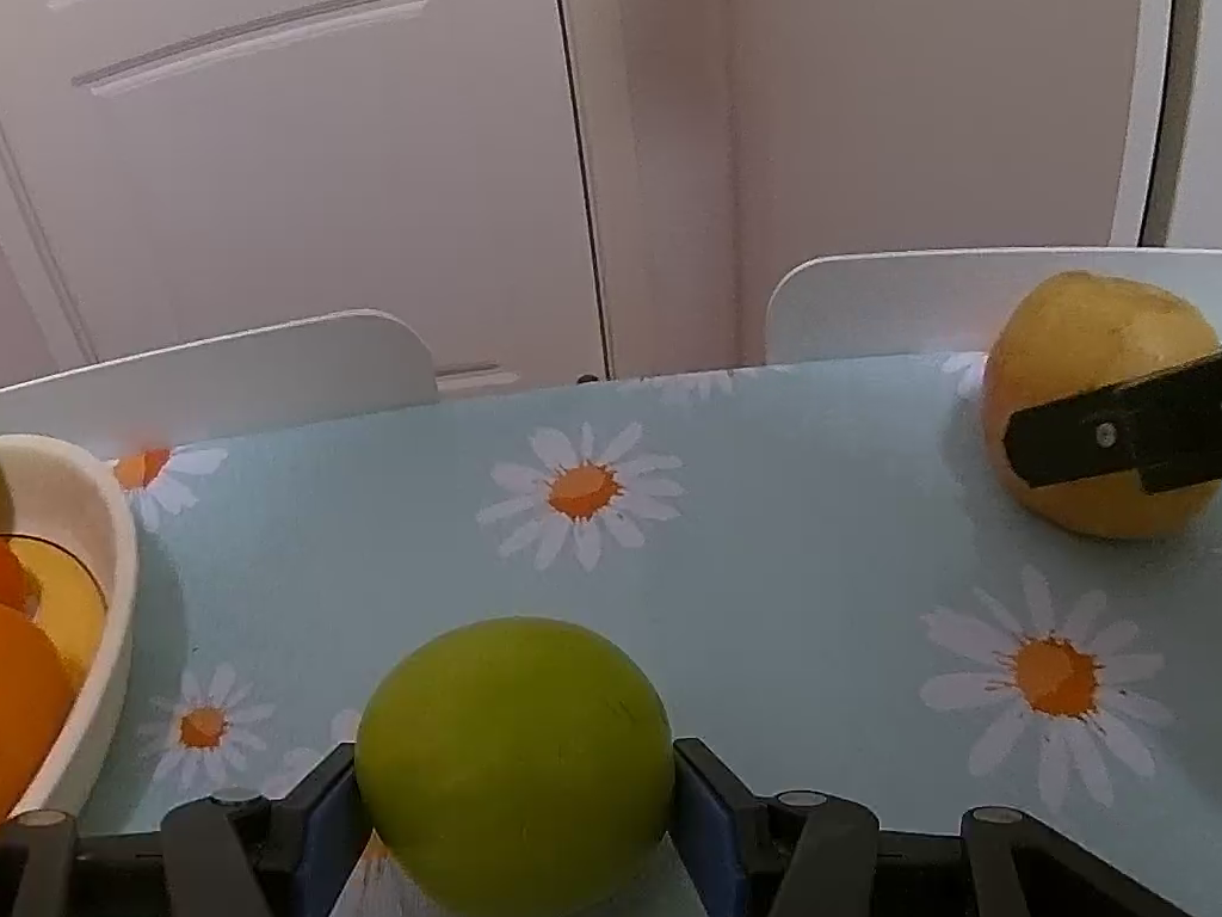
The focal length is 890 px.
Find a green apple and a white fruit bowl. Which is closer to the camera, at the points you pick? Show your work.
Green apple: pixel (517, 748), depth ≈ 12.1 cm
White fruit bowl: pixel (45, 490), depth ≈ 24.2 cm
Depths: 12.1 < 24.2
Closer to the camera: green apple
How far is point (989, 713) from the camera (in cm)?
17.4
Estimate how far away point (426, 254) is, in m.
1.150
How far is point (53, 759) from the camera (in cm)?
15.6
